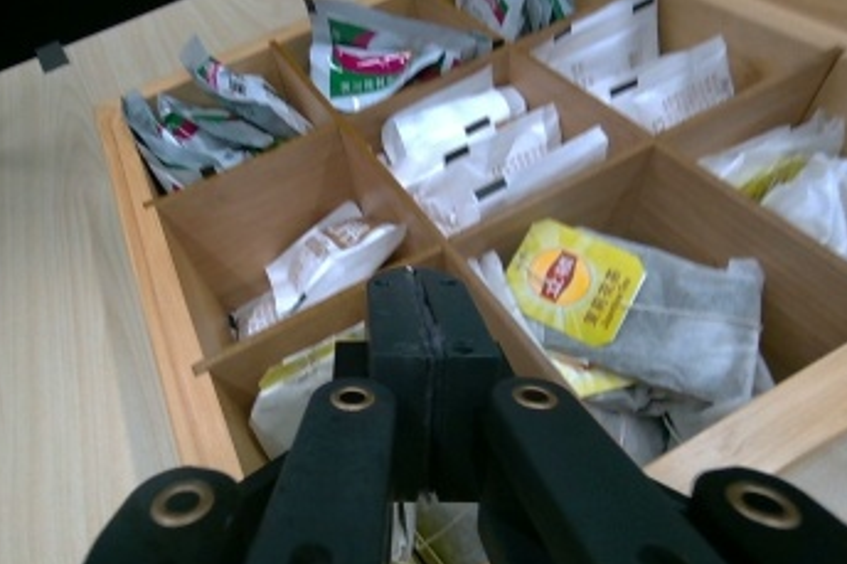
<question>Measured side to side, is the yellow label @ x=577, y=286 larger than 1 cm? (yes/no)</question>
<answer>yes</answer>
